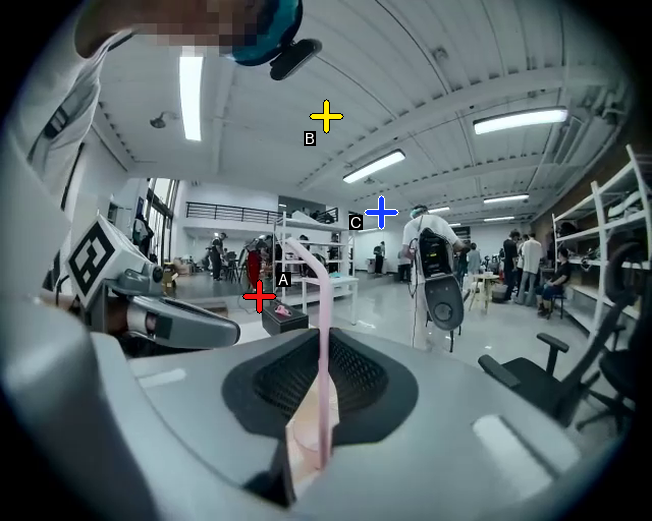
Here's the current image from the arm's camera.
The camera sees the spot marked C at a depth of 5.16 m.
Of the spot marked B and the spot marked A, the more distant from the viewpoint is the spot marked A.
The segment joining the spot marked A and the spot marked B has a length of 3.54 m.
